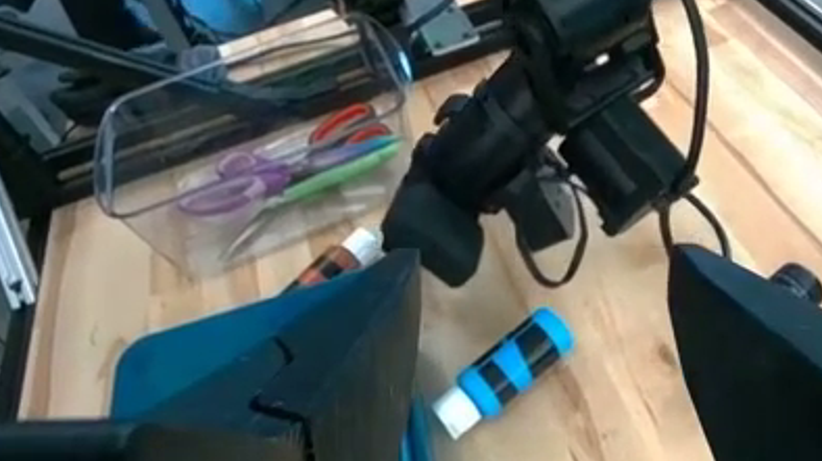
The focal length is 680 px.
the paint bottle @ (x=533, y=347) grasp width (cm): 3
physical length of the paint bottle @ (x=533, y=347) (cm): 10
